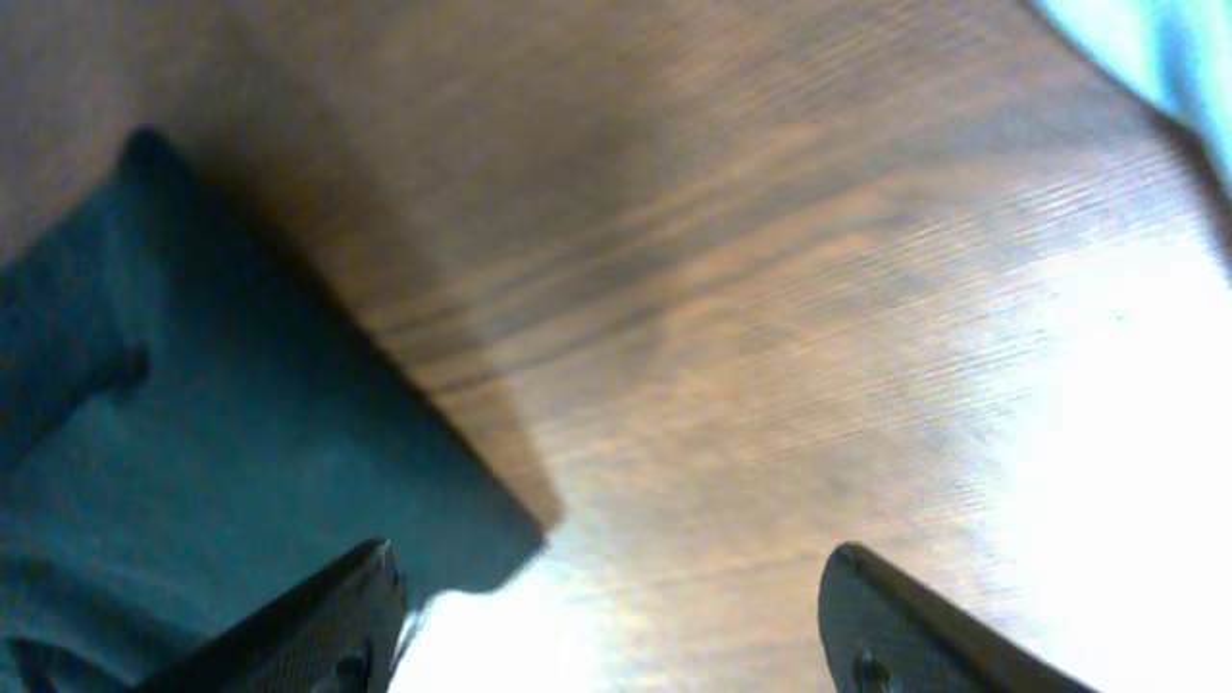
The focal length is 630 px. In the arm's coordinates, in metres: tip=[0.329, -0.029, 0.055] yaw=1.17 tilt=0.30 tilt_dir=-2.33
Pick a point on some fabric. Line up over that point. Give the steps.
Fabric: pixel (1157, 41)
Going straight down, the gripper lands at: (684, 406)
Error right in the picture ≈ 0.076 m
Error up in the picture ≈ 0.079 m
Picture right, in the arm's axes = (cos(yaw), sin(yaw)) = (cos(1.17), sin(1.17)) = (0.390, 0.921)
Picture up, in the arm's axes = (-sin(yaw), cos(yaw)) = (-0.921, 0.390)
Move = error right × picture right + error up × picture up = 0.076 × (0.390, 0.921) + 0.079 × (-0.921, 0.390) = (-0.043, 0.101) m
Goal = tip + move = (0.329, -0.029) + (-0.043, 0.101) = (0.286, 0.072) m
Length of the move = √((-0.043)² + 0.101²) = 0.110 m
Lined up already (within 0.02 m)? 0.110 ≥ 0.02, so no
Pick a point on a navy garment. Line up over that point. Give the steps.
Navy garment: pixel (224, 445)
Going straight down, the gripper lands at: (684, 406)
Error right in the picture ≈ -0.127 m
Error up in the picture ≈ -0.020 m
Picture right, in the arm's axes = (cos(yaw), sin(yaw)) = (cos(1.17), sin(1.17)) = (0.390, 0.921)
Picture up, in the arm's axes = (-sin(yaw), cos(yaw)) = (-0.921, 0.390)
Move = error right × picture right + error up × picture up = -0.127 × (0.390, 0.921) + (-0.020) × (-0.921, 0.390) = (-0.031, -0.125) m
Goal = tip + move = (0.329, -0.029) + (-0.031, -0.125) = (0.298, -0.154) m
Length of the move = √((-0.031)² + (-0.125)²) = 0.129 m
Lined up already (within 0.02 m)? 0.129 ≥ 0.02, so no
